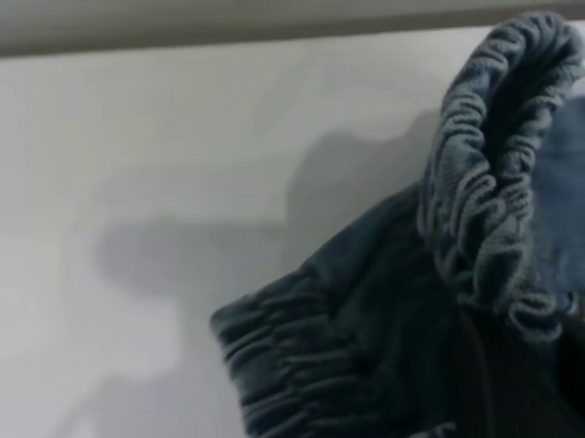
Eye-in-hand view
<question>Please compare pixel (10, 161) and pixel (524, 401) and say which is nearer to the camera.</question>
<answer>pixel (524, 401)</answer>
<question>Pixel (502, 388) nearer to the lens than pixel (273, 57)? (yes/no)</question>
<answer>yes</answer>
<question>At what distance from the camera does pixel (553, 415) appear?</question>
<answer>3.5 in</answer>
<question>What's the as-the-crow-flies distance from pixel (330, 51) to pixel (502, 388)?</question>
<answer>8.1 in</answer>
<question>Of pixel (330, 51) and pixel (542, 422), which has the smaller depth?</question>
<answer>pixel (542, 422)</answer>
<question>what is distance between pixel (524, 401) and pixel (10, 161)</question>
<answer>8.6 in</answer>
